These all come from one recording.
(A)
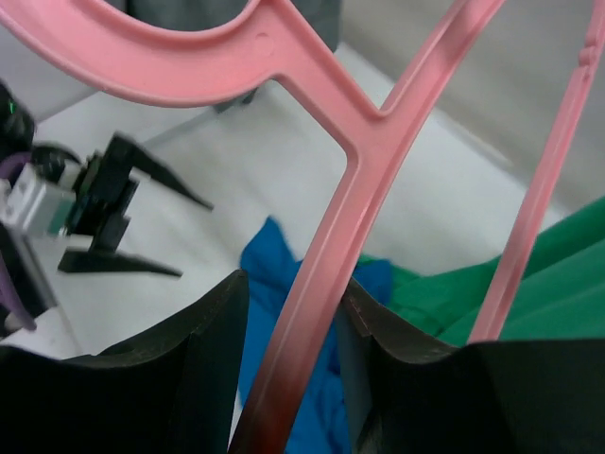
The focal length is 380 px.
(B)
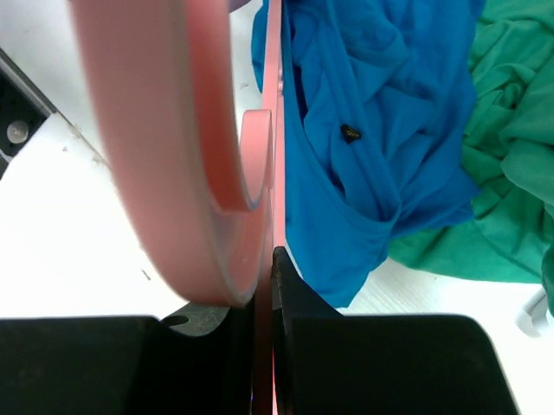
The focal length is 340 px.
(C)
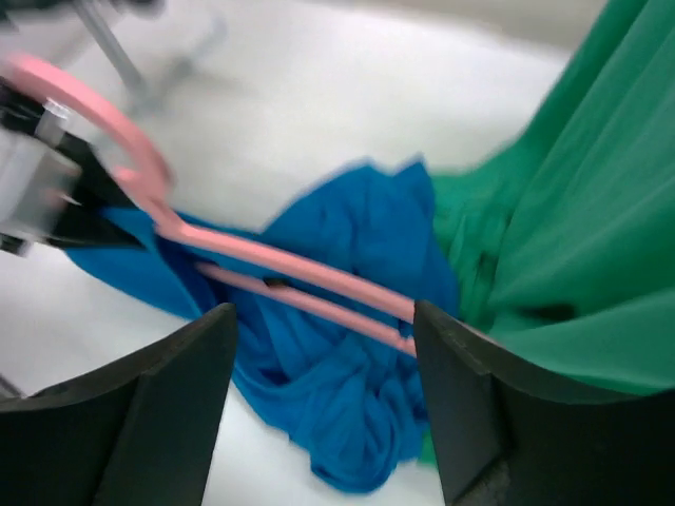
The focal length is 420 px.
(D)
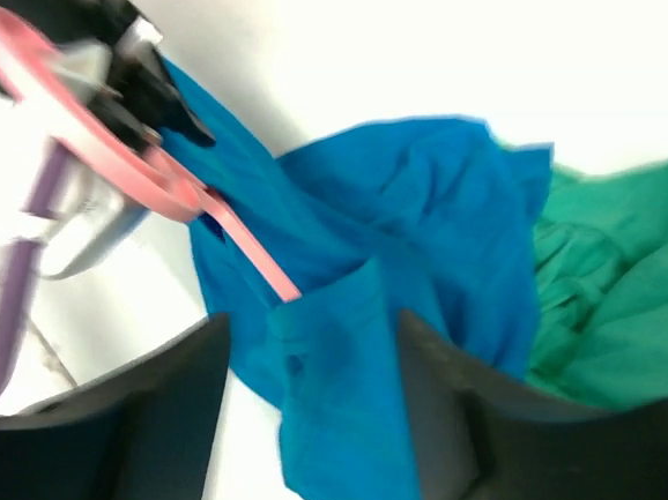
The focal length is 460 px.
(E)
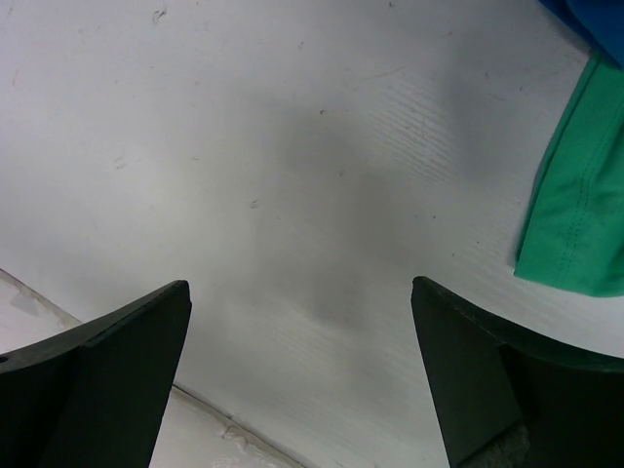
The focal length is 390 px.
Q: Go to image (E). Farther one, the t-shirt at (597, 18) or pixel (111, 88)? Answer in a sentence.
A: Of the t-shirt at (597, 18) and pixel (111, 88), the one farther from the camera is pixel (111, 88).
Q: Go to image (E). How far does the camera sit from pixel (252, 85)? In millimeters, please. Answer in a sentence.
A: Along the camera's viewing axis, pixel (252, 85) is 207 millimetres out.
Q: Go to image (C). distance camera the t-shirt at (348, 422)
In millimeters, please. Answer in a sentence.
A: Measured from the camera, the t-shirt at (348, 422) is 355 millimetres away.
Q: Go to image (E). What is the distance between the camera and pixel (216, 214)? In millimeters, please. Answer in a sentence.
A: Looking through the camera, pixel (216, 214) is about 213 millimetres away.
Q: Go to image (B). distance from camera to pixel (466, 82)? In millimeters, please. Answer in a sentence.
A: The estimated depth of pixel (466, 82) from the camera is 310 millimetres.
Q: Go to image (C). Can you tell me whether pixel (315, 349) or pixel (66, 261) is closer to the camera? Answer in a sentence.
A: When pixel (315, 349) and pixel (66, 261) are compared by distance to the camera, the closer is pixel (315, 349).
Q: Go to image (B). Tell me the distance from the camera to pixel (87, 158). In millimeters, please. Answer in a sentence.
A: The camera is separated from pixel (87, 158) by 417 millimetres.
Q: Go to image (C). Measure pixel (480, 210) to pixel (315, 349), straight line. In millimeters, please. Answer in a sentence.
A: The distance separating pixel (480, 210) and pixel (315, 349) is roughly 229 millimetres.
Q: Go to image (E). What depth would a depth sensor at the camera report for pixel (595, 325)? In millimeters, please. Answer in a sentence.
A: The range from the camera to pixel (595, 325) is 183 millimetres.
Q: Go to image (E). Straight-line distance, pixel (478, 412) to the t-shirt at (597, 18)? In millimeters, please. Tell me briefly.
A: Straight-line distance, pixel (478, 412) to the t-shirt at (597, 18): 173 millimetres.
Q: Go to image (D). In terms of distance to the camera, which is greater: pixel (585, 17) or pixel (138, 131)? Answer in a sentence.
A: Between pixel (585, 17) and pixel (138, 131), the object deeper in the scene is pixel (585, 17).
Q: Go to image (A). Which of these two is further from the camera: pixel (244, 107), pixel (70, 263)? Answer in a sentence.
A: Of pixel (244, 107) and pixel (70, 263), the more remote from the camera is pixel (244, 107).
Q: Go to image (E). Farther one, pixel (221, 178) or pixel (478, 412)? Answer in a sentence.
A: Of pixel (221, 178) and pixel (478, 412), the one farther from the camera is pixel (221, 178).
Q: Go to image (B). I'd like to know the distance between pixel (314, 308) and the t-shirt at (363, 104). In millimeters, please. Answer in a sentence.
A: The t-shirt at (363, 104) lies at a distance from pixel (314, 308) of about 247 millimetres.
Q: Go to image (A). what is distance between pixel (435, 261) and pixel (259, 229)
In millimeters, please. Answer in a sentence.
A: The straight-line distance between pixel (435, 261) and pixel (259, 229) is 276 millimetres.
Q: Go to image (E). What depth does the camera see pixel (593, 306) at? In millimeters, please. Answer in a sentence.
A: The z-distance from the camera to pixel (593, 306) is 183 millimetres.
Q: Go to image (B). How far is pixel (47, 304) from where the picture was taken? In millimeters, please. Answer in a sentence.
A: From the look of it, pixel (47, 304) is 414 millimetres from the camera.
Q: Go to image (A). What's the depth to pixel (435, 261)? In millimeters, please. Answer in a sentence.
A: The distance between the camera and pixel (435, 261) comes out to 562 millimetres.
